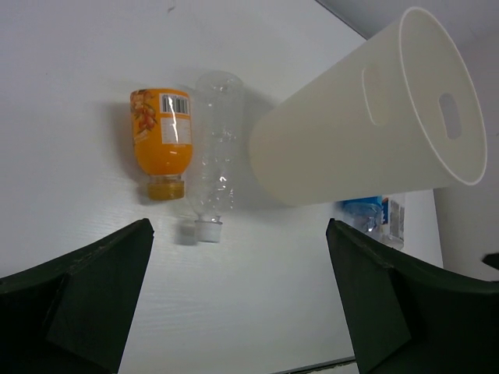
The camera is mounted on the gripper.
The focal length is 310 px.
- Is the orange bottle at (160,109) located on the left relative to the gripper in this image? (Y/N)
- Y
- what is distance of the orange bottle at (160,109) to the camera
Answer in a sentence.
- I'd estimate 30.3 cm.
